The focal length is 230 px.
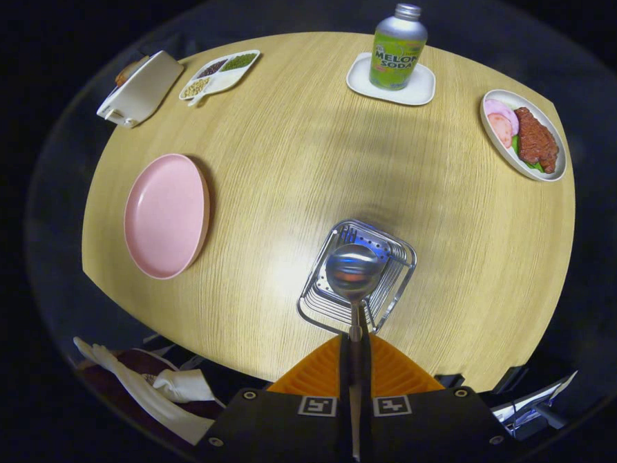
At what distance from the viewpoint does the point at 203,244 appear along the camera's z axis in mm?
304

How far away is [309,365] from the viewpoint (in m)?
0.095

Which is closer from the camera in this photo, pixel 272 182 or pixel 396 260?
pixel 396 260

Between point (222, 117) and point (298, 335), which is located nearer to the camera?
point (298, 335)

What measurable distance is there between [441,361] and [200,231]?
15.11 inches

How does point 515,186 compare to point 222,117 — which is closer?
point 515,186

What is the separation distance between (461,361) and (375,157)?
35.5cm

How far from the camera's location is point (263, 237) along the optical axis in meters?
0.285

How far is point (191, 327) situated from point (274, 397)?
1.076ft

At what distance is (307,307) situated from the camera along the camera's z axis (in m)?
0.270

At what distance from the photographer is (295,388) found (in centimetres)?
7.4

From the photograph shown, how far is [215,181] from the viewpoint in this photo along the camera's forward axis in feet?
1.001

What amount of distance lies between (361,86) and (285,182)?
20.5 centimetres

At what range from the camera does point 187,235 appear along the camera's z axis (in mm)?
300

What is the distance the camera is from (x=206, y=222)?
281 millimetres

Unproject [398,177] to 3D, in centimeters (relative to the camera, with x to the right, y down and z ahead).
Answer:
(10.7, -7.9, 25.6)

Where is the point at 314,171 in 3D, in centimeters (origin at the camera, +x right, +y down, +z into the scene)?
(0.5, -8.6, 27.7)

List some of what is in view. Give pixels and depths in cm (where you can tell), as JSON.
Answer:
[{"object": "wire cutlery holder", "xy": [321, 310]}, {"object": "metal spoon", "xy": [354, 269]}, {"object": "white box", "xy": [141, 90]}, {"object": "green soda bottle", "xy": [398, 49]}, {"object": "white coaster", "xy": [422, 90], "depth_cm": 24.8}, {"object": "pink plate", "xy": [166, 215], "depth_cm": 31.2}]
